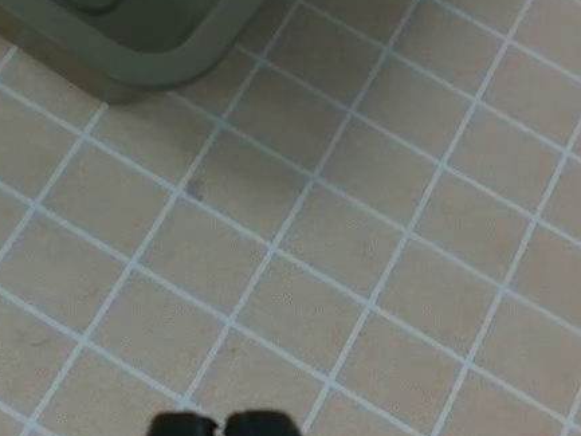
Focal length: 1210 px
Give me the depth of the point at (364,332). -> 52.1 centimetres
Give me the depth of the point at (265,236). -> 52.6 centimetres
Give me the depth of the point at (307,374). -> 50.8 centimetres
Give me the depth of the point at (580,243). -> 56.4 centimetres
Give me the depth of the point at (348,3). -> 58.1 centimetres
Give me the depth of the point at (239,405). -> 49.6 centimetres
